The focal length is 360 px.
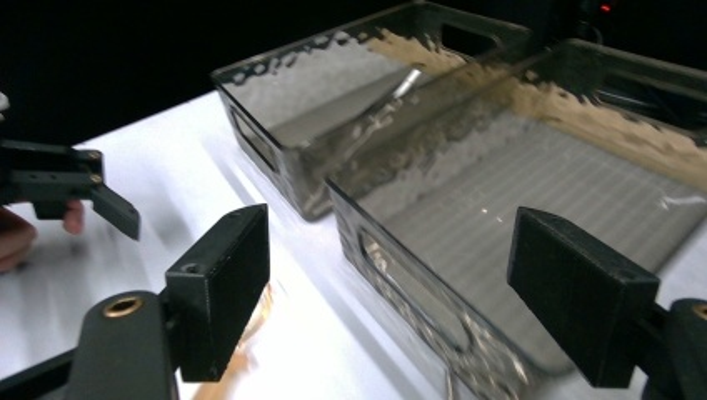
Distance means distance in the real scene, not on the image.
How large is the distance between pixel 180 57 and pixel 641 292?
27.24 inches

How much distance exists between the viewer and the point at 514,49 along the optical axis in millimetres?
325

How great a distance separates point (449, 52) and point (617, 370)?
0.415m

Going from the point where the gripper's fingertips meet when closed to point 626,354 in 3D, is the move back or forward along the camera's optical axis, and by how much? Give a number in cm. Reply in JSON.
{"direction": "back", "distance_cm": 4.4}

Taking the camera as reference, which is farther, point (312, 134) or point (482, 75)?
point (312, 134)

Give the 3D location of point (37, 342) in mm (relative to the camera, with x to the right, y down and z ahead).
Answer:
(-215, 96, 246)

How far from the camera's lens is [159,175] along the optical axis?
0.362 metres

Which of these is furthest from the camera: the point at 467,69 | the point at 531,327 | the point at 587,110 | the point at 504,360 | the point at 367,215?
the point at 587,110

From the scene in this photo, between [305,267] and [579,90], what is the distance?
0.284 meters

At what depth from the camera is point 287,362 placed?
0.215m

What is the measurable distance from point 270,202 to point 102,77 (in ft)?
1.433

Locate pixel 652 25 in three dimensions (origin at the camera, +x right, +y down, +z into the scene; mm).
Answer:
(1108, -648, 1326)

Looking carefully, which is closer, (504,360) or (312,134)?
(504,360)

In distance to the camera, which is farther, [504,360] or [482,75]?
[482,75]

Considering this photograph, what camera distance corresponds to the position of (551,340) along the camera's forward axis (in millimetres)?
206

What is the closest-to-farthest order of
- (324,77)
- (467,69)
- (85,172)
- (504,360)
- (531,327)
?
(504,360) < (531,327) < (85,172) < (467,69) < (324,77)

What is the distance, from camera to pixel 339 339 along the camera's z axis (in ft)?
0.727

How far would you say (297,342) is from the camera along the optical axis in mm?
223

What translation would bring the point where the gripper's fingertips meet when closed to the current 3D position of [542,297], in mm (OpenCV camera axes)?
(38, 15, -24)

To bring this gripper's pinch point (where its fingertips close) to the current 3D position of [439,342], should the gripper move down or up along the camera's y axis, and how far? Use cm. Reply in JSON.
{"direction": "down", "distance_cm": 6.8}

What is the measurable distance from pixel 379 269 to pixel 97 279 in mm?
224

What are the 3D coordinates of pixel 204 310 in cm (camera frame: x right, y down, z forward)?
(-2.7, 2.0, 6.6)

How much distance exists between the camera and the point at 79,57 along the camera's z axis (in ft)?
1.719

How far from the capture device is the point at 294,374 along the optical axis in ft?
0.689

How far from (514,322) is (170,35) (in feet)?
2.089

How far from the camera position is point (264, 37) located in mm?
682

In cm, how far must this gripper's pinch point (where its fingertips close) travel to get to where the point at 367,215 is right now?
7.8
